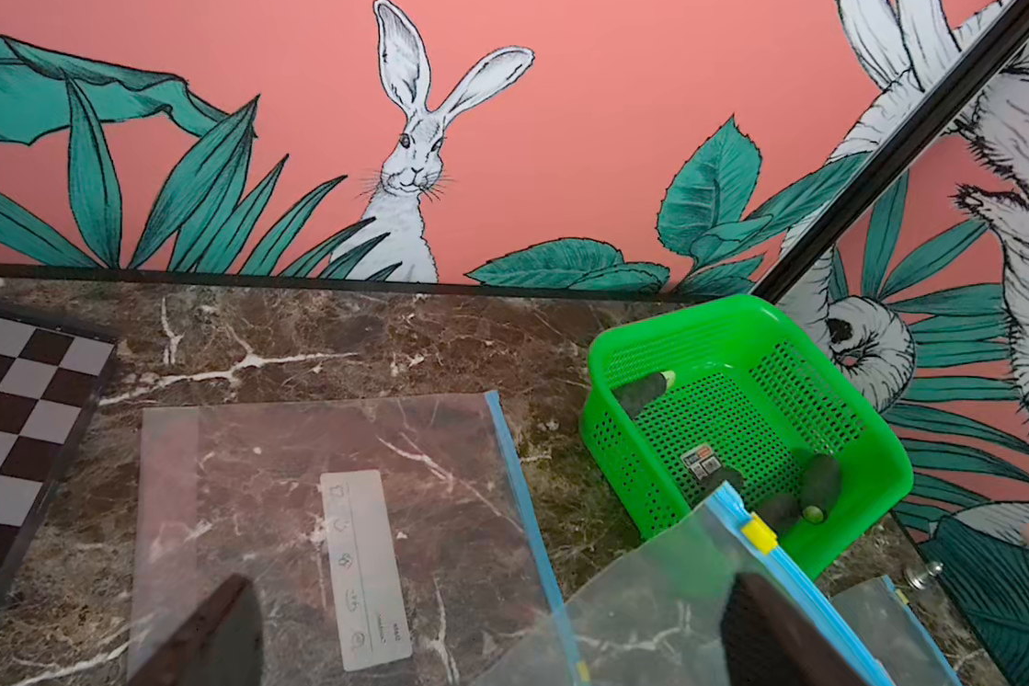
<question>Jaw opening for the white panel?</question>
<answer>5.0 centimetres</answer>
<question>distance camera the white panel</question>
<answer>48.5 centimetres</answer>
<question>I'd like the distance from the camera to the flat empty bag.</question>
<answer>49.3 centimetres</answer>
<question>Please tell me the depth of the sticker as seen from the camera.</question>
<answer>70.2 centimetres</answer>
